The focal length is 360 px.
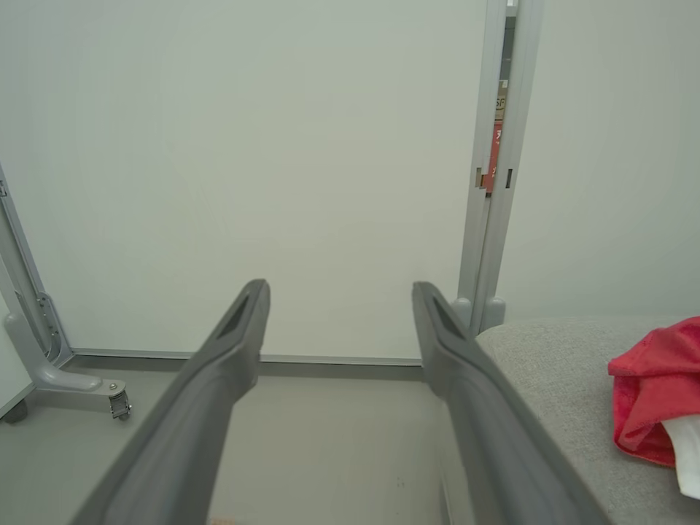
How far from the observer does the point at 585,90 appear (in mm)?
610

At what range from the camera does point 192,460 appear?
61mm

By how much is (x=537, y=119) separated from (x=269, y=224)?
524mm

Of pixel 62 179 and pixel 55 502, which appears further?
pixel 62 179

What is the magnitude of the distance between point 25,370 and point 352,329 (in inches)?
28.36

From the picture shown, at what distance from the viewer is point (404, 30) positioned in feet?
1.920

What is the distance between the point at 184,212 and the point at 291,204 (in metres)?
0.226

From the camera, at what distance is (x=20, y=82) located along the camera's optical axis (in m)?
0.622

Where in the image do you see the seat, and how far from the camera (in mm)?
(553, 365), 390 mm

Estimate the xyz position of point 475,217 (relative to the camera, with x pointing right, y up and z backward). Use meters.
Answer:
(0.241, 0.086, -0.701)

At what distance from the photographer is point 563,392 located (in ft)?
1.163

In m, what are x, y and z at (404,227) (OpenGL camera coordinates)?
(0.106, 0.067, -0.710)

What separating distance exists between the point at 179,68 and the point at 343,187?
1.196 feet

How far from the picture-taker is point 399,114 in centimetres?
63.4

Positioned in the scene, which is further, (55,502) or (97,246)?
(97,246)

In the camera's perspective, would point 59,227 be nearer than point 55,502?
No

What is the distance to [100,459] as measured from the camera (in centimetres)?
65.5

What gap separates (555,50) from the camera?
58.9cm
